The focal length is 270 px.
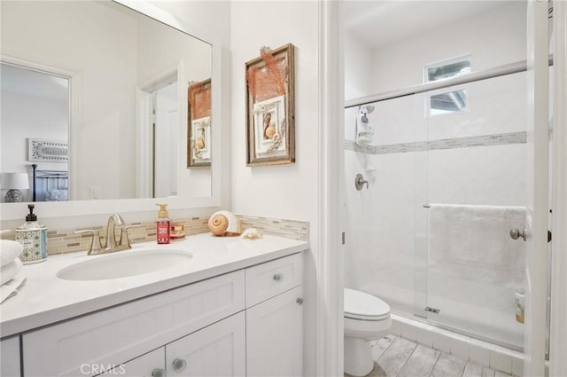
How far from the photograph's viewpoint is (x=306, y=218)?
129 centimetres

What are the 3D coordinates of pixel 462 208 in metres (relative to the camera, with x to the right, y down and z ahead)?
(1.34, 0.15, 2.06)

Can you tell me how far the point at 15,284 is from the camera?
2.27 feet

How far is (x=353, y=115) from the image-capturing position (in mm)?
2398

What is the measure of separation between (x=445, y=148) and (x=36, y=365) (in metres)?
2.67

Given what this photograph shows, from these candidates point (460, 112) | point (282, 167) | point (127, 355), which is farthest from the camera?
point (460, 112)

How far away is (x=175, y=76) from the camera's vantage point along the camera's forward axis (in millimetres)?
1458

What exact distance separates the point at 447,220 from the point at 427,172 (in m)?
0.44

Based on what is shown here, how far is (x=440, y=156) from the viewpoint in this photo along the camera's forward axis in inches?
91.9

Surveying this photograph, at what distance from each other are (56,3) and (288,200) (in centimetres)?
125

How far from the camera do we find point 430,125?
2363mm

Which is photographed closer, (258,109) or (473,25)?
(258,109)

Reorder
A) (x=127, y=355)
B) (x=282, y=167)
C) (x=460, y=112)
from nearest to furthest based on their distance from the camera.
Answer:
(x=127, y=355), (x=282, y=167), (x=460, y=112)

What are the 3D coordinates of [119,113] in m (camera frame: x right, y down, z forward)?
(-0.75, -0.34, 1.25)

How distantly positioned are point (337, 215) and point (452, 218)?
4.41 ft

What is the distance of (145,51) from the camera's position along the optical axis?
4.35 feet

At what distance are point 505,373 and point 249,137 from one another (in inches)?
80.7

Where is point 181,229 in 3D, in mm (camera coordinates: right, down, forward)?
(-502, 200, 1347)

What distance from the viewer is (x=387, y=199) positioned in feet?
8.00

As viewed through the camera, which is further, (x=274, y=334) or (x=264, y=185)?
(x=264, y=185)

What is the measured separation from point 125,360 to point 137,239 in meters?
0.66

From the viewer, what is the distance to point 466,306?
2010 mm

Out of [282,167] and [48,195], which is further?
[282,167]
